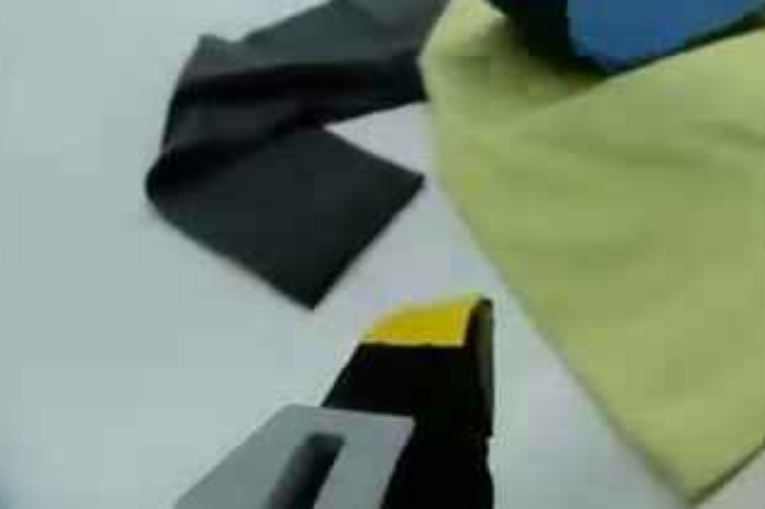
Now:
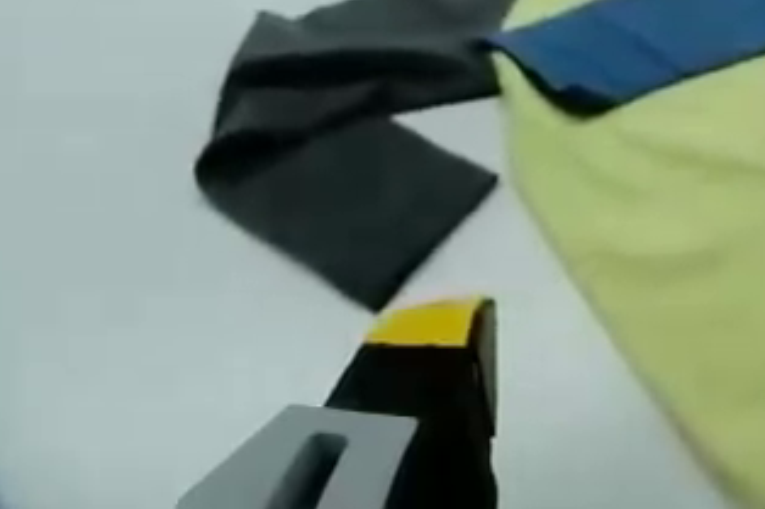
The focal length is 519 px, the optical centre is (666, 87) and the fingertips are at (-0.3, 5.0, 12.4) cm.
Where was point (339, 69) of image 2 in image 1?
[277, 84]
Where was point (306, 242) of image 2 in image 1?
[250, 250]
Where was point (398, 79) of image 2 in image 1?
[331, 90]
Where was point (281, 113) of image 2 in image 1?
[225, 127]
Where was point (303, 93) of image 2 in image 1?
[244, 108]
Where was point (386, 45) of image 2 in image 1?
[321, 59]
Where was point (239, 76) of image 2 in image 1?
[185, 95]
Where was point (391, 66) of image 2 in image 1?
[325, 79]
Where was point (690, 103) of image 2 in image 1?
[616, 100]
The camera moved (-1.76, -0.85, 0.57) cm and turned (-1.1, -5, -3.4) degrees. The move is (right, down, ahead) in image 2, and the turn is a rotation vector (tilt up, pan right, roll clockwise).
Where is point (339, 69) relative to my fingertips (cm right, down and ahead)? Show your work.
Match in image 1: (277, 84)
Lens distortion: too large to triangulate
Depth ≈ 23.2 cm
Right of the camera ≈ -17.1 cm
Down from the camera ≈ -1.0 cm
From the fingertips = (right, down, depth) − fingertips = (-17.1, -1.0, 23.2) − (-0.3, 5.0, 12.4) = (-16.8, -6.0, 10.8) cm
Would closing now pinch that exact spot? no
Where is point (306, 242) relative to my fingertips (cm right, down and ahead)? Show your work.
Match in image 1: (250, 250)
Lens distortion: too large to triangulate
Depth ≈ 16.9 cm
Right of the camera ≈ -14.9 cm
Down from the camera ≈ 6.4 cm
From the fingertips = (right, down, depth) − fingertips = (-14.9, 6.4, 16.9) − (-0.3, 5.0, 12.4) = (-14.6, 1.4, 4.5) cm
Would closing now pinch that exact spot? no
